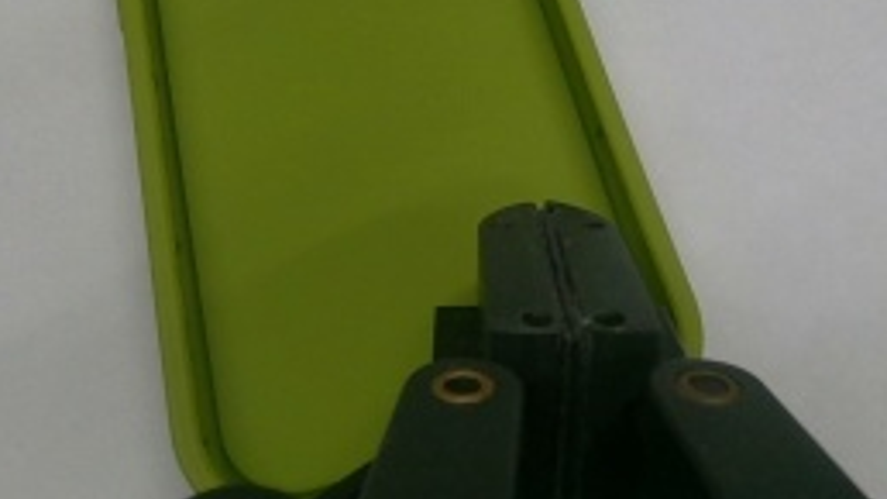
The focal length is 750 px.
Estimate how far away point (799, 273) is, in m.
0.126
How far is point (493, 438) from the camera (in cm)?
6.3
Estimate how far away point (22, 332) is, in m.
0.119
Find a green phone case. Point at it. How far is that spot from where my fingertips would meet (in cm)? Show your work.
Where the fingertips would meet: pixel (529, 273), depth ~ 11.4 cm
Green phone case: pixel (369, 87), depth ~ 13.6 cm
Ahead = object depth - fingertip depth = 13.6 - 11.4 = 2.2 cm
Right of the fingertips ~ -2.7 cm
Down from the fingertips ~ -3.2 cm
Distance = sqrt(ahead**2 + right**2 + down**2) = sqrt(2.2**2 + (-2.7)**2 + (-3.2)**2) = 4.7 cm
